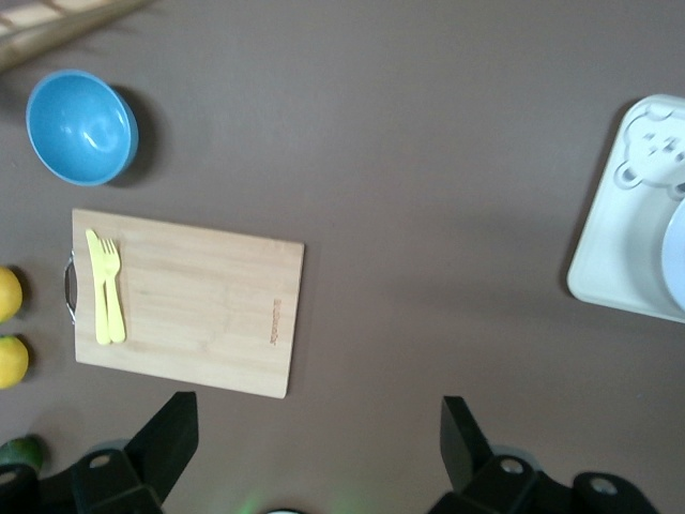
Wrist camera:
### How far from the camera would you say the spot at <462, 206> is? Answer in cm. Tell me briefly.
The camera is separated from the spot at <462, 206> by 55.1 cm.

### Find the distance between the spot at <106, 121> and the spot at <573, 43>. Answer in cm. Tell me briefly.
The estimated distance from the spot at <573, 43> to the spot at <106, 121> is 59.8 cm.

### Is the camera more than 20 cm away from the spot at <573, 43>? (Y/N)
Y

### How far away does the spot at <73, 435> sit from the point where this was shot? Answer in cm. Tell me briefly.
From where the picture was taken, the spot at <73, 435> is about 68.0 cm away.

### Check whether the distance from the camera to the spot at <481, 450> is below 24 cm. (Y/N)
Y

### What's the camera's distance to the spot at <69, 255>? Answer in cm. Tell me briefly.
The z-distance from the camera to the spot at <69, 255> is 60.6 cm.

